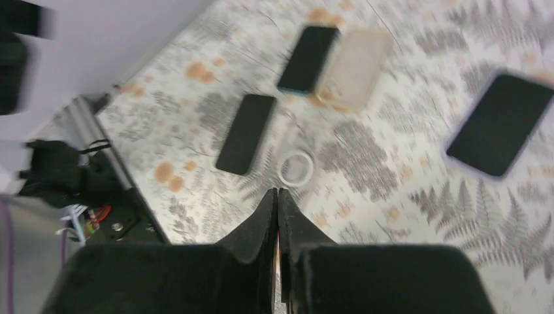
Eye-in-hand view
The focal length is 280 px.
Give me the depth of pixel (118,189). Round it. approximately 51 cm
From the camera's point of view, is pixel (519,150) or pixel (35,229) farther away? pixel (35,229)
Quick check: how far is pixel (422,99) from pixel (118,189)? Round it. approximately 53 cm
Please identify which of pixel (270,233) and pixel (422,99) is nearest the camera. pixel (270,233)
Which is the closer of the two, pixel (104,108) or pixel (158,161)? pixel (158,161)
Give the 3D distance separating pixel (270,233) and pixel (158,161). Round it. approximately 48 cm
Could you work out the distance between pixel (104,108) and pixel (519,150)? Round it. approximately 75 cm
